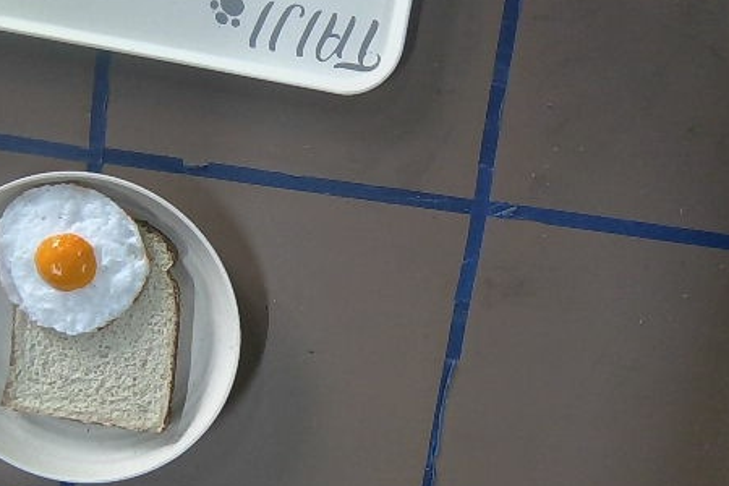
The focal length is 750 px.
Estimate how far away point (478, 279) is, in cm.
48.6
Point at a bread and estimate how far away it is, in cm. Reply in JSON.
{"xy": [107, 375], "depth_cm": 47.7}
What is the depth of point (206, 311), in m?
0.480
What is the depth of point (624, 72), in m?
0.463
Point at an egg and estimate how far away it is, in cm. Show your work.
Location: (72, 261)
Opposite edges: (8, 205), (127, 307)
Size in pixels = sqrt((127 - 8)**2 + (307 - 205)**2) = 157 px
True size ~ 9.4 cm
Depth = focal length * true size / size in pixels = 750 * 9.4 / 157 = 44.9 cm
